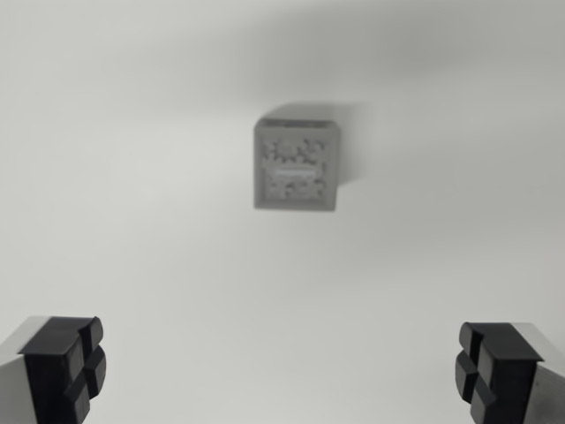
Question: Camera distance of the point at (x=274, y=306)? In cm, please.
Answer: 37.7 cm

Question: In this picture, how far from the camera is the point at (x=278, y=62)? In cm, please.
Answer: 31.8 cm

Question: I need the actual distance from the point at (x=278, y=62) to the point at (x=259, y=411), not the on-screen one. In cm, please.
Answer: 30.2 cm

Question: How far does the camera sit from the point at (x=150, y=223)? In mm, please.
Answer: 357 mm

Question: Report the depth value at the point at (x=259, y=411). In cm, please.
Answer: 40.9 cm

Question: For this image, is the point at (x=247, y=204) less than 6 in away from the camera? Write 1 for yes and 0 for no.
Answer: 0

